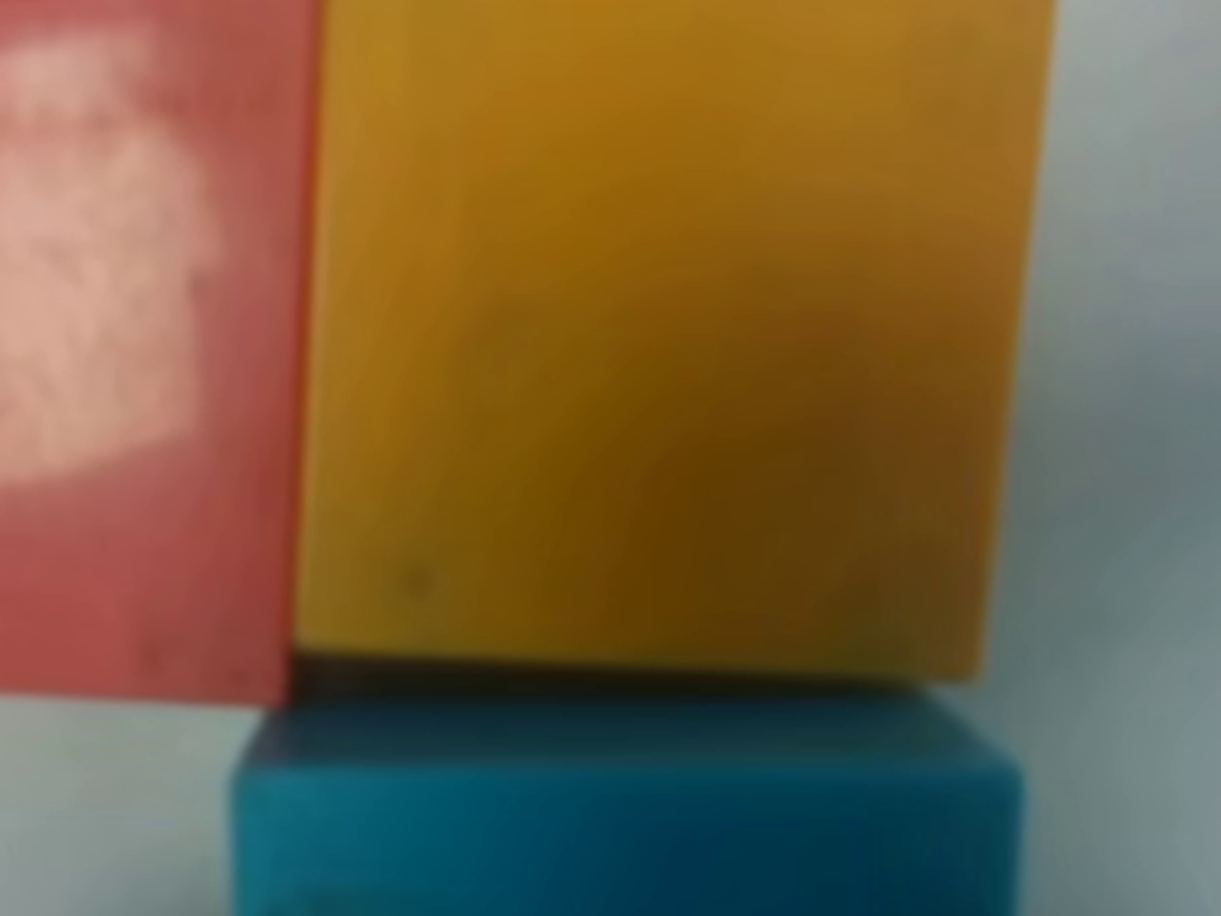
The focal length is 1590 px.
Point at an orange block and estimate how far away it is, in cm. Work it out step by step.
Position in the image: (675, 250)
Edges: (317, 303), (1014, 335)
Span in the image = sqrt((1014 - 317)^2 + (335 - 303)^2) = 698 px
Physical span: about 3.9 cm
Distance = focal length * physical span / span in the image = 1590 * 3.9 / 698 = 8.9 cm
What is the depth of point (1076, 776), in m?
0.14
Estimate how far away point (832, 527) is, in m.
0.09
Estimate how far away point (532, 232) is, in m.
0.09
